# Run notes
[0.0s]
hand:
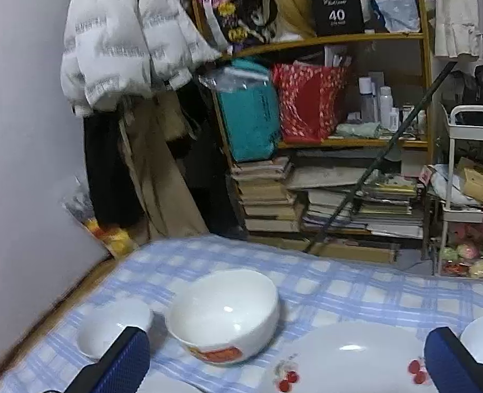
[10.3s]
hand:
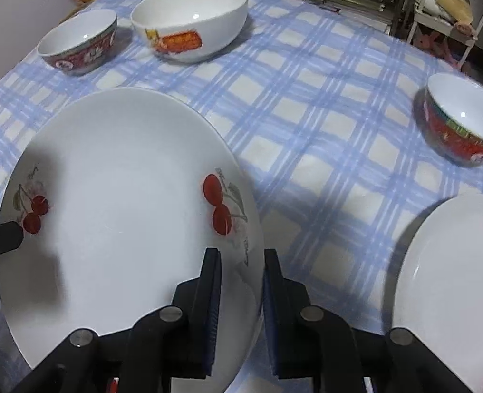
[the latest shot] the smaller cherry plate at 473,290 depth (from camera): 18.3 cm
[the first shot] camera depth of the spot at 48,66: 107.1 cm
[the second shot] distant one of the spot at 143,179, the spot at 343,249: The spot at 343,249
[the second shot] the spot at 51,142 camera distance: 16.1 cm
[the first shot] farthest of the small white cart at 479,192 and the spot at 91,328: The small white cart at 479,192
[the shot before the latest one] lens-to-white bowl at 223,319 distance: 40.5 cm
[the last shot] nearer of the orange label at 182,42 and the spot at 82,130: The spot at 82,130
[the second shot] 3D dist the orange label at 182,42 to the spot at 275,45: 11.5 cm
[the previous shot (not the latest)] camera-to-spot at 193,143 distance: 122.4 cm
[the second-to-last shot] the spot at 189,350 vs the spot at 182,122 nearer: The spot at 189,350
